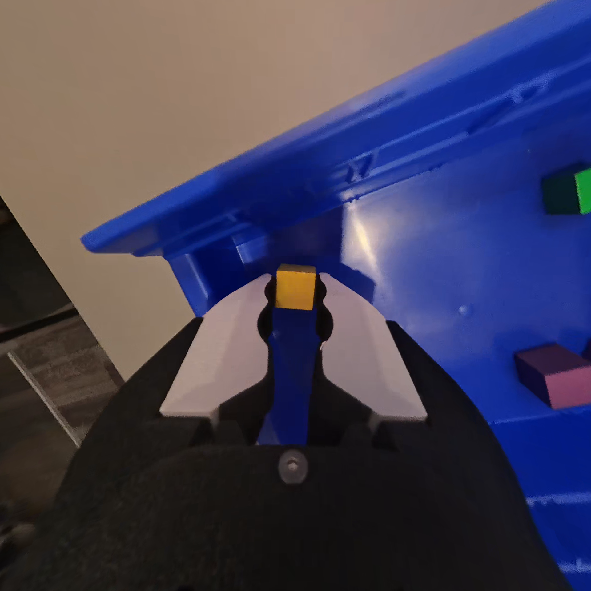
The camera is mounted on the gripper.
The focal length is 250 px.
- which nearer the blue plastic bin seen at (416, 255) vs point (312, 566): point (312, 566)
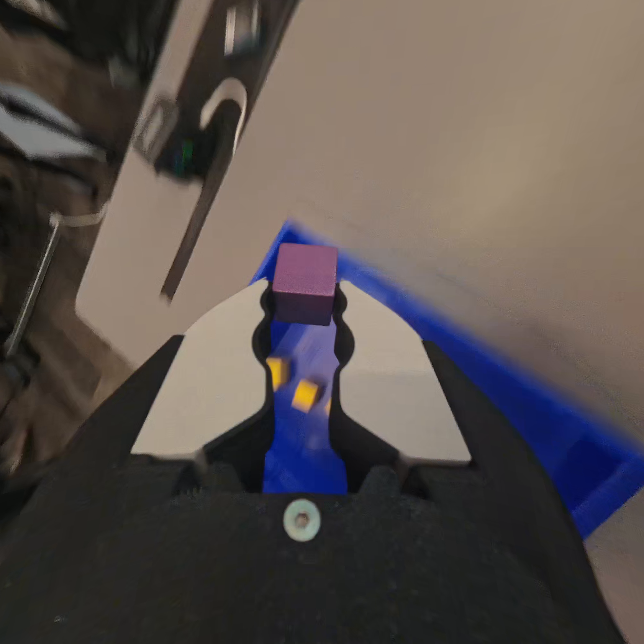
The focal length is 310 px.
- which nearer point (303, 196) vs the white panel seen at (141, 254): point (303, 196)
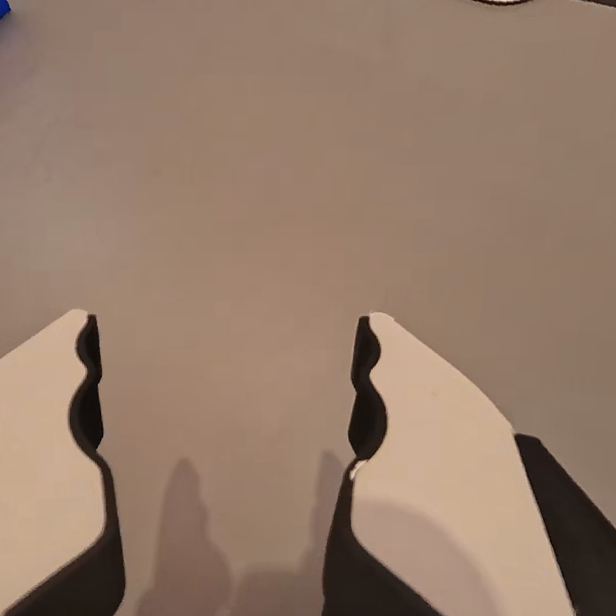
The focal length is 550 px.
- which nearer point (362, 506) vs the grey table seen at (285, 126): point (362, 506)
